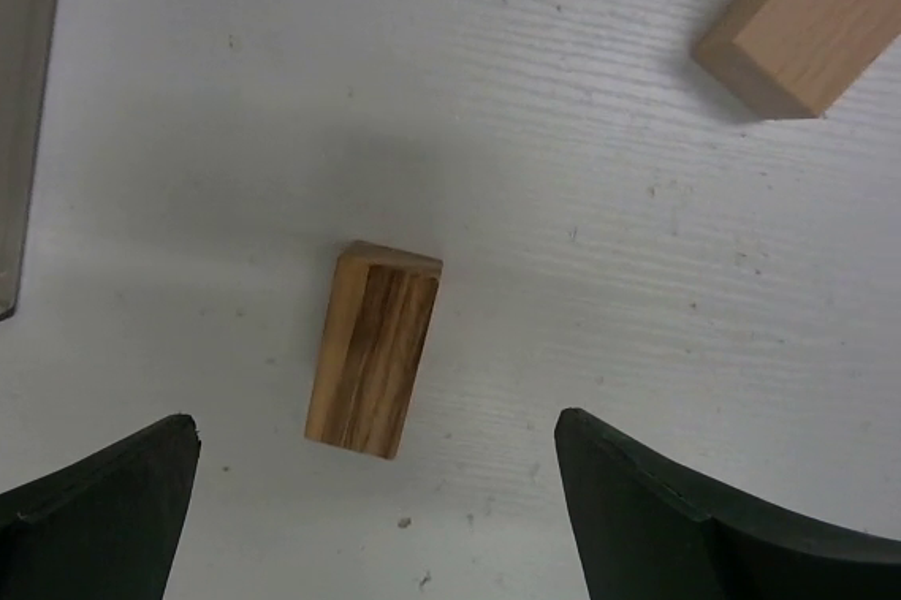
(1) If the photo is revealed on screen with an upward wipe, which of the wood cube at (794, 30) or the oblong wood block at (374, 352) shows up first?
Solution: The oblong wood block.
(2) To move the view from the oblong wood block at (374, 352) over to the wood cube at (794, 30), should the frame pan left or right?
Solution: Right.
(3) Someone faces the lens and wants the wood cube at (794, 30). Starting from the oblong wood block at (374, 352), which way should they reach, their right or left?
Solution: Left.
(4) If objects were handed over in order from the top of the image to the bottom, which of the oblong wood block at (374, 352) or the wood cube at (794, 30) would be handed over last?
Solution: The oblong wood block.
